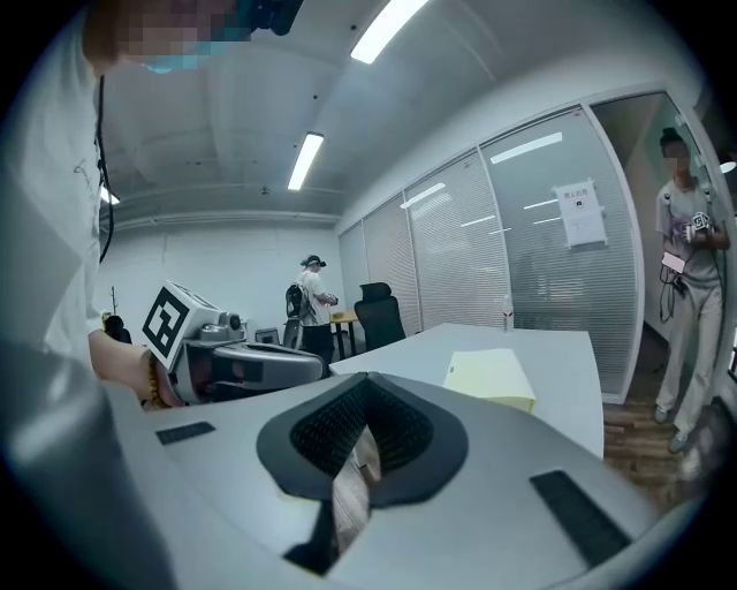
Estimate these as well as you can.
- What's the depth of the folder at (492,379) in this frame?
- It's about 42 cm away.
- Measure how far the folder at (492,379) and the spot at pixel (282,199) are from each other.
- Best guess: 411 cm.
- Please compare the spot at pixel (235,373) and the spot at pixel (250,323) and say which is nearer to the camera.
- That would be the spot at pixel (235,373).
- Compute the depth of the spot at pixel (392,332) in camera coordinates.
- That's 157 cm.
- The spot at pixel (400,242) is how far from the camera?
- 233 cm.
